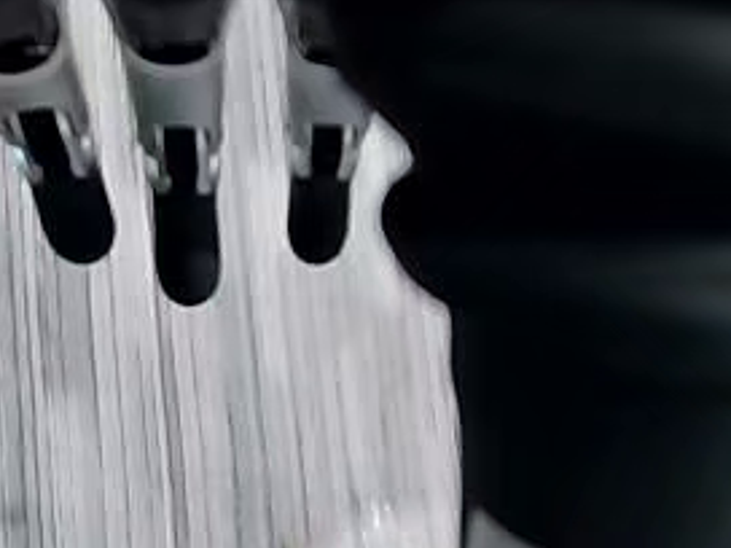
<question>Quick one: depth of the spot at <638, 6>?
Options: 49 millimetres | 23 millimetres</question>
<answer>49 millimetres</answer>
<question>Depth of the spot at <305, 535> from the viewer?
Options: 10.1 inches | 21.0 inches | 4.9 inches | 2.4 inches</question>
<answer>21.0 inches</answer>
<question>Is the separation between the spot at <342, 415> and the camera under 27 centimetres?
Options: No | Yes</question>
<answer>No</answer>
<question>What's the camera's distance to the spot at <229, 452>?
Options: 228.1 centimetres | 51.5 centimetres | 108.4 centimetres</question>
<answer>51.5 centimetres</answer>
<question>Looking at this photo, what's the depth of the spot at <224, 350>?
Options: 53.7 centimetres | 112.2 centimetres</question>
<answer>53.7 centimetres</answer>
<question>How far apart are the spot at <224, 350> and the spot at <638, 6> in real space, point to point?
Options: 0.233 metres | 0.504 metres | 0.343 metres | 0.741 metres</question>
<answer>0.504 metres</answer>
